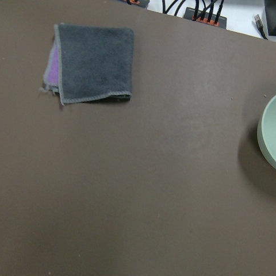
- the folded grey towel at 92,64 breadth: 13 centimeters
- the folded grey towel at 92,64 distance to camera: 41 centimeters
